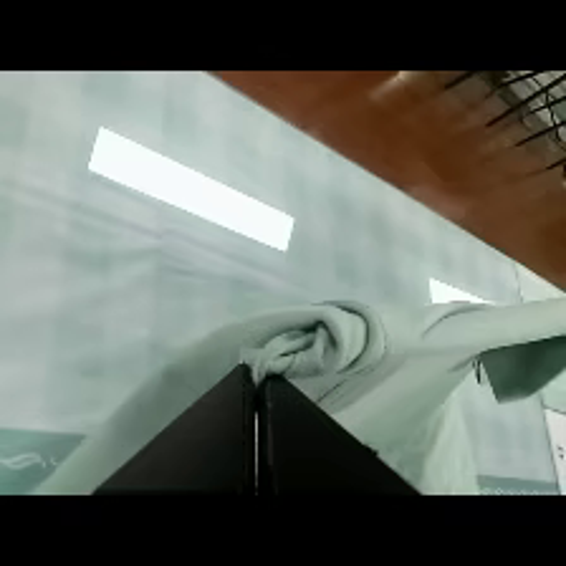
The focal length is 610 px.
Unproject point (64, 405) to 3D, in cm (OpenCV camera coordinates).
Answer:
(-13.1, 7.4, 39.9)

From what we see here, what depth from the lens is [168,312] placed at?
485 mm

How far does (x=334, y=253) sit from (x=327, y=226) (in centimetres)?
3.3

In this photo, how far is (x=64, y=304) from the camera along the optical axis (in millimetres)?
424

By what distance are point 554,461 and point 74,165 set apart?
31.72 inches

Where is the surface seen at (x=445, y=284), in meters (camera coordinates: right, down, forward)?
(0.250, -0.012, 0.832)

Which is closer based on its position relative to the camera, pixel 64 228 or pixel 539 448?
pixel 64 228

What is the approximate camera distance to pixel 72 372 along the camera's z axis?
41.0 cm

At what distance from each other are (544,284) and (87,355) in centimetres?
92.5

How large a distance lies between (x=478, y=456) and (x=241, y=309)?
1.328ft

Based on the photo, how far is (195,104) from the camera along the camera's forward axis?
590 millimetres

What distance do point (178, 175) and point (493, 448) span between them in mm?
545

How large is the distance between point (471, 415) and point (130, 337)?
501mm

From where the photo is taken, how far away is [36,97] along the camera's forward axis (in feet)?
1.525

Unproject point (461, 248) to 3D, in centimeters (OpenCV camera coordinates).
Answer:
(29.3, -6.5, 89.8)

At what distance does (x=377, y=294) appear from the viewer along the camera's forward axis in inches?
27.84

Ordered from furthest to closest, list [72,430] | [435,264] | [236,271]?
[435,264]
[236,271]
[72,430]

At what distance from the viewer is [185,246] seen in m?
0.521

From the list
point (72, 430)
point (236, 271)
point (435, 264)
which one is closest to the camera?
point (72, 430)

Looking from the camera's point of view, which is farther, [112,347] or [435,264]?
[435,264]

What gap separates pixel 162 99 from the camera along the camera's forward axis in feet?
1.835

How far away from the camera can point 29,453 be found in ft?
1.225
